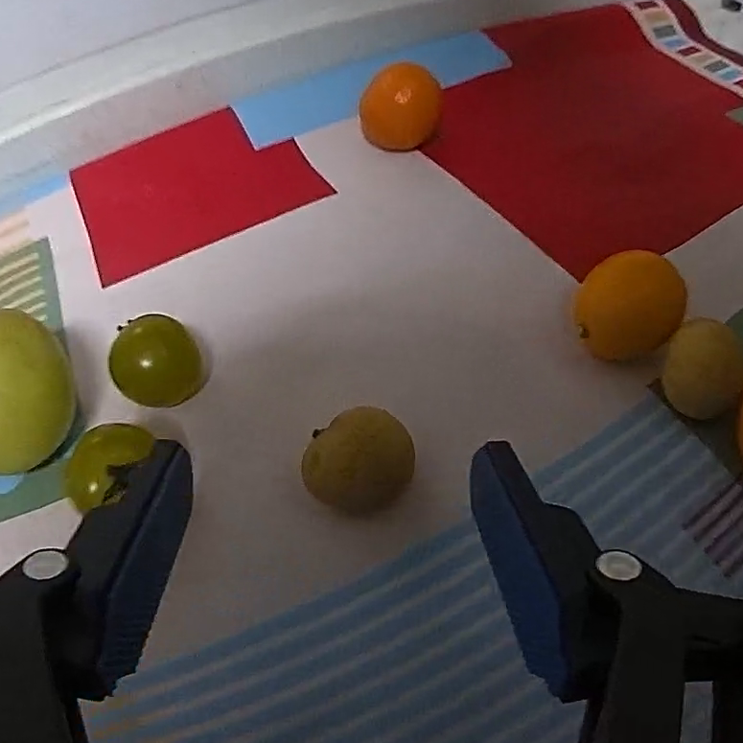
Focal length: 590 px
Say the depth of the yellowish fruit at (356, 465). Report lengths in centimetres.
around 13.7 centimetres

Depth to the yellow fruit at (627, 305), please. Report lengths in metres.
around 0.155 metres

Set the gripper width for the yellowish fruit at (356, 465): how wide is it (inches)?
around 1.1 inches

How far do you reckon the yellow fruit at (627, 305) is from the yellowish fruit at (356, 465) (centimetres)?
around 9.0 centimetres

